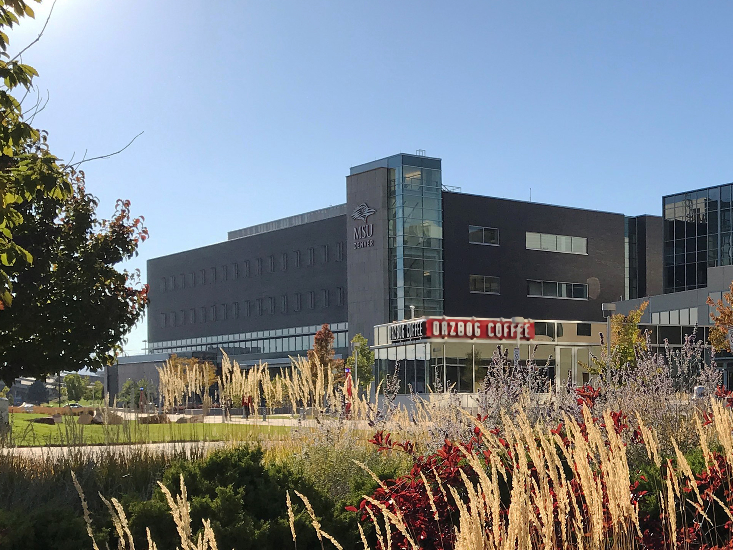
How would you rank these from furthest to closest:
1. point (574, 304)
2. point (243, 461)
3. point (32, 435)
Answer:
point (574, 304), point (32, 435), point (243, 461)

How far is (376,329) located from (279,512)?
42.2 meters

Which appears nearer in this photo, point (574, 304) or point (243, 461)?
point (243, 461)

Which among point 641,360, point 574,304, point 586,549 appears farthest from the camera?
point 574,304

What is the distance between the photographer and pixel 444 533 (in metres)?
5.87

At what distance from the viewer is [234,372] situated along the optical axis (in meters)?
13.0

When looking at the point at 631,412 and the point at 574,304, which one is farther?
the point at 574,304

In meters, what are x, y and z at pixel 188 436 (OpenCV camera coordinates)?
(-2.27, 2.07, 12.09)

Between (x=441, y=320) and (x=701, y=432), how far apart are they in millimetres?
35929

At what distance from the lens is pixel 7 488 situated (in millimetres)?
8328

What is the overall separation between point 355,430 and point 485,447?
3.34m

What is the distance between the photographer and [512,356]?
40381 millimetres

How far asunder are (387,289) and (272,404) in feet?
164

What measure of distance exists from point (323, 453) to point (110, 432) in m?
3.07

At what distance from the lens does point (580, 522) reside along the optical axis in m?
4.17

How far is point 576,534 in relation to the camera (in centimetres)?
483

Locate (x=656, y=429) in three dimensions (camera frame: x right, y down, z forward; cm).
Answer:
(244, 130, 785)

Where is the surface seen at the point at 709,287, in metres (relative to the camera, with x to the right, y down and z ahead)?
(22.72, 0.81, 61.89)

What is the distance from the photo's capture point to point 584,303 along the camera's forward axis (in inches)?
2848

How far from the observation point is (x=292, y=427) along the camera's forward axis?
11.7 meters

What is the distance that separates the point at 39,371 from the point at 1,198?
589 cm

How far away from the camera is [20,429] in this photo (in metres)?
21.6

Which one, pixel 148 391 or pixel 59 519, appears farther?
pixel 148 391
